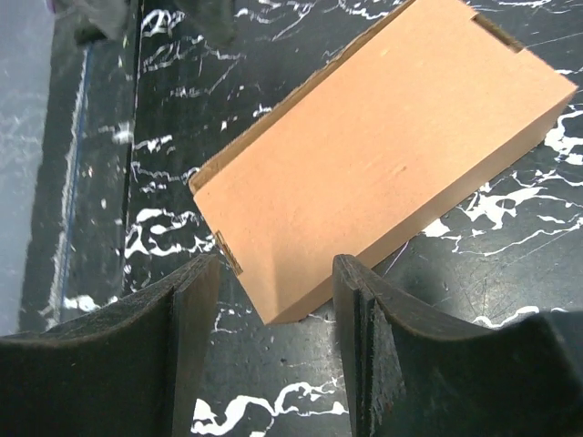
(1) Compute the depth of the point at x=37, y=240 in camera coordinates. Tell me briefly.
Solution: Around 13.6 in.
(2) Compute the depth of the box seen at x=383, y=146 in camera coordinates. Tell me briefly.
Solution: Around 7.1 in.
(3) Compute the depth of the point at x=278, y=142 in camera coordinates. Tell me briefly.
Solution: Around 8.1 in.
(4) Compute the depth of the point at x=283, y=350 in camera coordinates. Tell me briefly.
Solution: Around 9.1 in.
(5) Compute the depth of the point at x=192, y=83 in camera coordinates. Tell me briefly.
Solution: Around 12.3 in.
(6) Compute the depth of the point at x=170, y=106 in camera coordinates. Tell me briefly.
Solution: Around 12.5 in.
(7) The point at x=497, y=296 and the box seen at x=383, y=146: distance? Tell me briefly.
Solution: Approximately 4.1 in.
(8) How far does the point at x=497, y=296 lie from the point of view of this shot? Tell me briefly.
Solution: Approximately 7.6 in.
